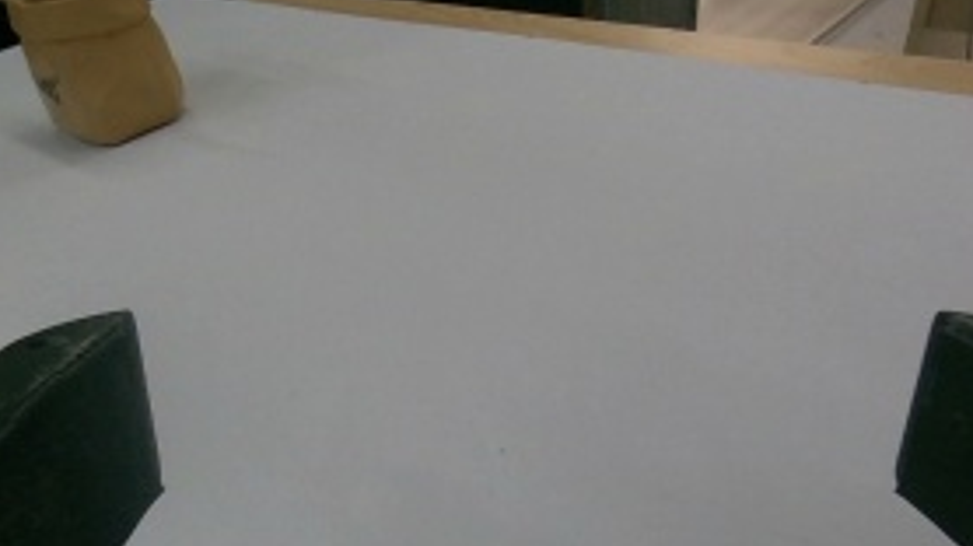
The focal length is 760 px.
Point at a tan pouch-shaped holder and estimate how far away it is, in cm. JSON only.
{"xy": [96, 54], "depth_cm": 38.9}
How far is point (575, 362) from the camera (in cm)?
23.5
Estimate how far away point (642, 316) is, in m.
0.248
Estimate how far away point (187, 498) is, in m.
0.211
